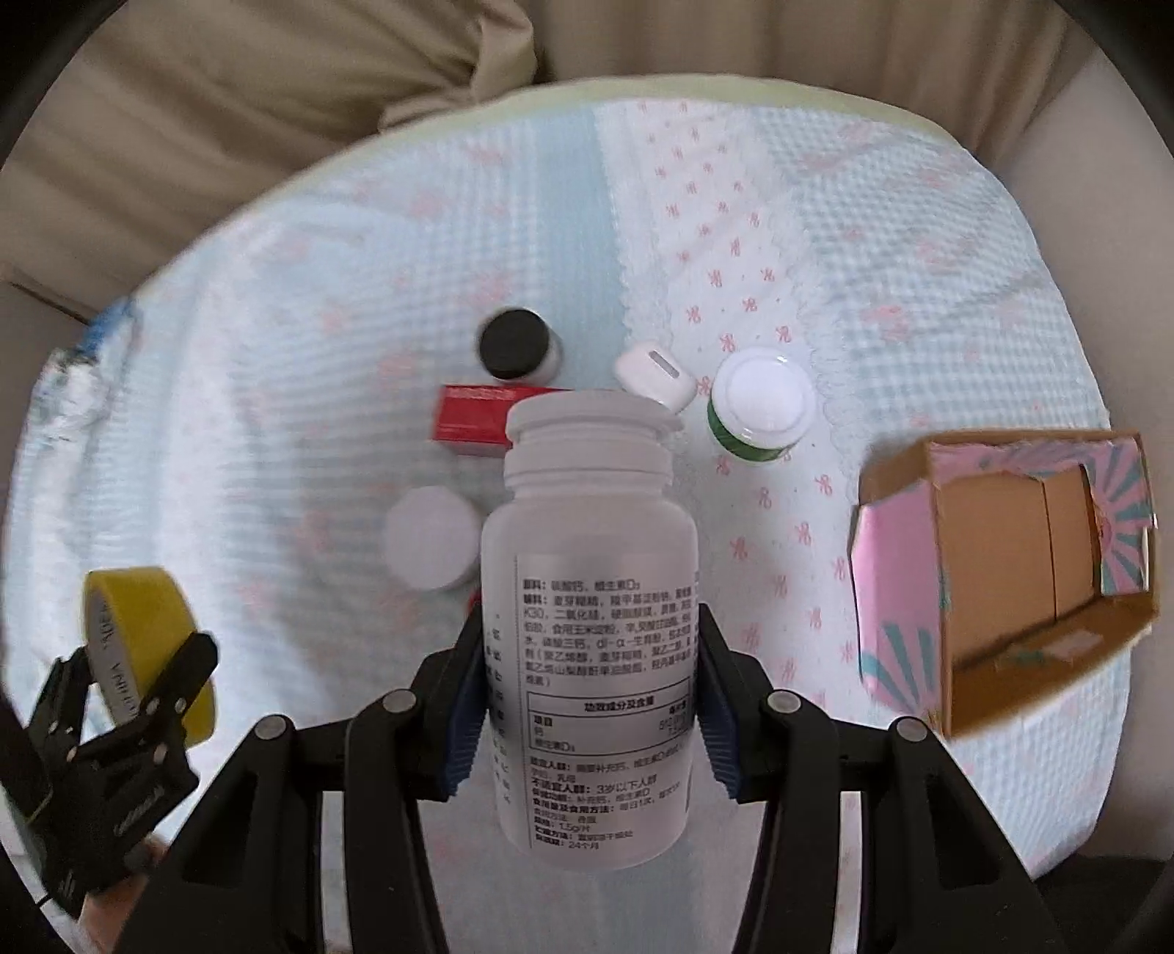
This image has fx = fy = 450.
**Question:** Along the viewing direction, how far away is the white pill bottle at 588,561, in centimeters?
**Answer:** Approx. 8.2 centimeters

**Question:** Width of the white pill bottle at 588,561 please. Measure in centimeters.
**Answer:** Approx. 4.5 centimeters

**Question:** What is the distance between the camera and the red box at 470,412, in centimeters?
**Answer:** Approx. 27.1 centimeters

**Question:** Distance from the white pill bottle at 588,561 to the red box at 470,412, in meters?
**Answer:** Approx. 0.213 meters

